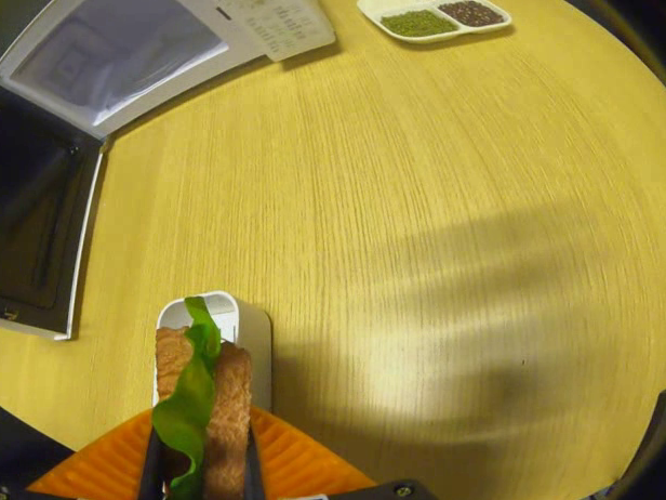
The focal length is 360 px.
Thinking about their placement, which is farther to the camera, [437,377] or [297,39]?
[297,39]

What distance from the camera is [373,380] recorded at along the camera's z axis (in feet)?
0.676

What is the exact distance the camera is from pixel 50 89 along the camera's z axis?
0.322 m

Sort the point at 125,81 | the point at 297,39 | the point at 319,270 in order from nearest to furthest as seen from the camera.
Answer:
the point at 319,270, the point at 297,39, the point at 125,81

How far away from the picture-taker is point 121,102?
1.283ft

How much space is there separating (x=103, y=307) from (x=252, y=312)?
213 mm

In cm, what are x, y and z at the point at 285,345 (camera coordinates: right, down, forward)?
(-3.0, 7.5, 23.2)

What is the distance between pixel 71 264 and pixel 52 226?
2.39 inches

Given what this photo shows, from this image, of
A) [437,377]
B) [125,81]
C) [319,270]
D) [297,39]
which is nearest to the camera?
[437,377]

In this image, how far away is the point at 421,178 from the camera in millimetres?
248

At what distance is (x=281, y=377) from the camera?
8.79 inches

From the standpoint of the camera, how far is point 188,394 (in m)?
0.104

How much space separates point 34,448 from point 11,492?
1225 mm

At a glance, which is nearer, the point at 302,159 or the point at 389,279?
the point at 389,279

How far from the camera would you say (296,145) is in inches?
11.78

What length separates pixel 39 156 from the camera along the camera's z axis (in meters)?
0.314

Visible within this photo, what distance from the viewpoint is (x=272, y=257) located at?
0.263 m

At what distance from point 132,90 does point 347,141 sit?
338 mm

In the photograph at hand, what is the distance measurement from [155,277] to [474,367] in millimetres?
284

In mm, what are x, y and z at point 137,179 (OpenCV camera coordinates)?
(-234, -105, 372)

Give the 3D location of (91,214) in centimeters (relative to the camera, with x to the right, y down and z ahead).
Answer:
(-31.1, -5.8, 37.2)

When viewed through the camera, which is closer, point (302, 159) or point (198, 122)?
point (302, 159)

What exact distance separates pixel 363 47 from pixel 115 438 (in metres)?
0.422
